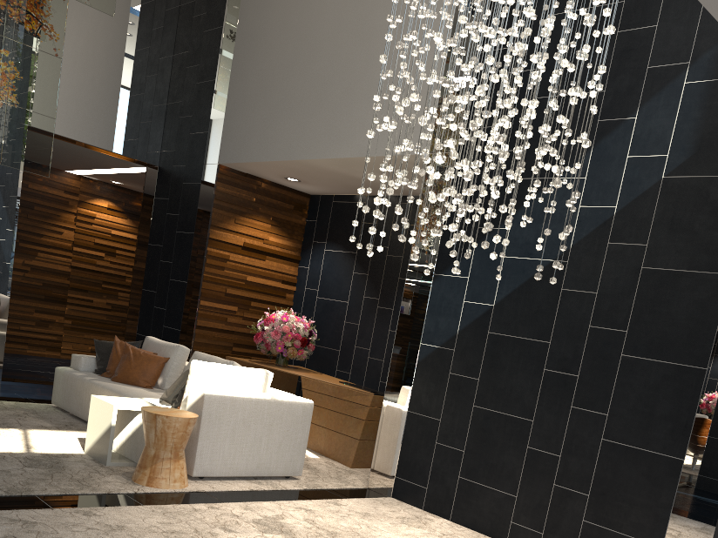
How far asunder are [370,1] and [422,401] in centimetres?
360

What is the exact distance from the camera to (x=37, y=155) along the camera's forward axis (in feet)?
26.3

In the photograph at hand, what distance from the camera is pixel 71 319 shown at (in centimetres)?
1212

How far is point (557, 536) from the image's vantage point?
15.8ft

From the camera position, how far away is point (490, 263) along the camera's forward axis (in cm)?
574

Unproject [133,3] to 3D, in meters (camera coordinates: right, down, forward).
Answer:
(-2.54, -2.91, 9.63)

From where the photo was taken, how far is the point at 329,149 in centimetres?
741

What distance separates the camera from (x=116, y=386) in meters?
6.74

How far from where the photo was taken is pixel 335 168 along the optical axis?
7.79 metres

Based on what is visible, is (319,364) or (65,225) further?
(65,225)

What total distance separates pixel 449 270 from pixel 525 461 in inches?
65.6

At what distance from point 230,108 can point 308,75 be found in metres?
1.34

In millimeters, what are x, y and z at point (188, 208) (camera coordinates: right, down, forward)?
(-1959, -657, 9184)

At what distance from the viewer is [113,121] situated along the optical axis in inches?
373

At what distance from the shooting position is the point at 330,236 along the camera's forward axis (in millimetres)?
9253

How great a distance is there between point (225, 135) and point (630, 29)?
4763mm

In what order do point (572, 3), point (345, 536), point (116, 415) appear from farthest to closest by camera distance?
point (116, 415) > point (345, 536) > point (572, 3)

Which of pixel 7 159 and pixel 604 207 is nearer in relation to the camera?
pixel 604 207

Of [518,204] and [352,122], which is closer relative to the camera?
[518,204]

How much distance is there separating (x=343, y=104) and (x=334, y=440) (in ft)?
10.2

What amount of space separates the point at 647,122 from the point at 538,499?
2.54 metres

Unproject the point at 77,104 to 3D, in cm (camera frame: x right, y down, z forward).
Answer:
(-312, -176, 921)

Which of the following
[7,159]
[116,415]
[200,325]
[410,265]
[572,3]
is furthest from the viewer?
[200,325]
